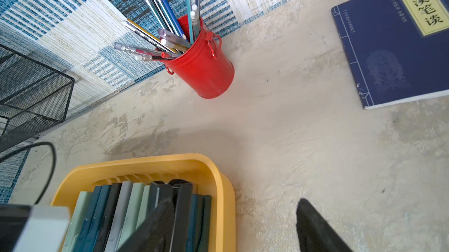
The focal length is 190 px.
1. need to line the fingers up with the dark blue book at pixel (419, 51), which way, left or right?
Right, no doubt.
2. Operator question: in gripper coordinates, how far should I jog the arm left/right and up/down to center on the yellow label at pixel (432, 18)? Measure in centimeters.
To line the gripper up with the yellow label at pixel (432, 18) in its own frame, it should move 25.6 centimeters to the right and 7.8 centimeters up.
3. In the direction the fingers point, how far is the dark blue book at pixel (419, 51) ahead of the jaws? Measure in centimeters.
Approx. 17.9 centimeters.
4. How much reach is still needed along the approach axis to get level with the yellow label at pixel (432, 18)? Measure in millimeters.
The yellow label at pixel (432, 18) is 204 millimeters ahead.
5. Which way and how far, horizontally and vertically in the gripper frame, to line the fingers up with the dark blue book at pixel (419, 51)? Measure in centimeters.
Aligning the claw with the dark blue book at pixel (419, 51) in gripper coordinates takes 23.3 centimeters to the right and 4.3 centimeters up.
